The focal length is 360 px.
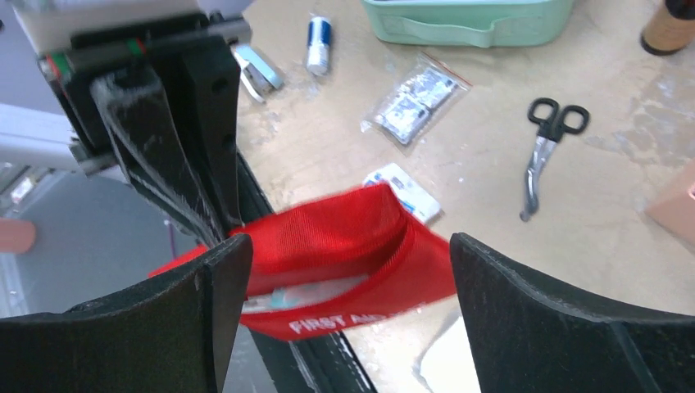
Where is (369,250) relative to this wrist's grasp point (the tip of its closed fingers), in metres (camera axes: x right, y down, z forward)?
(0.008, 0.006, 0.005)

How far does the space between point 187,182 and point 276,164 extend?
370 mm

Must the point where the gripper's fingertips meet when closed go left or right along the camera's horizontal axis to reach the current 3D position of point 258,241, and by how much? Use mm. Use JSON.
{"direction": "left", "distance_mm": 45}

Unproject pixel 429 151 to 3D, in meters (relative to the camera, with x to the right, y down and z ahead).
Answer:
(0.097, -0.065, 0.456)

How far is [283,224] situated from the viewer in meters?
0.170

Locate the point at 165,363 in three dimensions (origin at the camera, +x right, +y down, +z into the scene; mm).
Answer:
(-43, 37, 81)

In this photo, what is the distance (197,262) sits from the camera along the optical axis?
10.6cm

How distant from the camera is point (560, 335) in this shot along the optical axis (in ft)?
0.230

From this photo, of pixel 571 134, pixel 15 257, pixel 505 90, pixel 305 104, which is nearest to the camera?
pixel 571 134

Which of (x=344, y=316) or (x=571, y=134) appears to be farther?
(x=571, y=134)

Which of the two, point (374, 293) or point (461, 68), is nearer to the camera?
point (374, 293)

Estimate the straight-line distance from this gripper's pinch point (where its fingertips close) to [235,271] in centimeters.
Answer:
4.7

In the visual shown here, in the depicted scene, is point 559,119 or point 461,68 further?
point 461,68

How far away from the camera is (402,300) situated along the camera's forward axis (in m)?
0.184

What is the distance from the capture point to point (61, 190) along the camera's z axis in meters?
0.685

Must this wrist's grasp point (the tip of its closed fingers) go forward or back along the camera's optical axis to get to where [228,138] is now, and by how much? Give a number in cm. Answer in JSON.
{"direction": "forward", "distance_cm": 2.3}

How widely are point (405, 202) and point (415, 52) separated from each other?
215 mm

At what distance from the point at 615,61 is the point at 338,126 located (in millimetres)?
342

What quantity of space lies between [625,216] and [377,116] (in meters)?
0.310

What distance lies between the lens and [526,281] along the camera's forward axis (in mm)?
90

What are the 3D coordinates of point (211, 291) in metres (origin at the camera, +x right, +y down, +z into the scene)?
(-0.043, 0.026, 0.105)

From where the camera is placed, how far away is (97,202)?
0.643m

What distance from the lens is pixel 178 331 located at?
87 millimetres

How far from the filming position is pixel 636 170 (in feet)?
1.228

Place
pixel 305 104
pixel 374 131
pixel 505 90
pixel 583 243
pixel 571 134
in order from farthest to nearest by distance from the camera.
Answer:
1. pixel 305 104
2. pixel 374 131
3. pixel 505 90
4. pixel 571 134
5. pixel 583 243

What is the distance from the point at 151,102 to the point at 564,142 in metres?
0.417

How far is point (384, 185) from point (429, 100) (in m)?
0.345
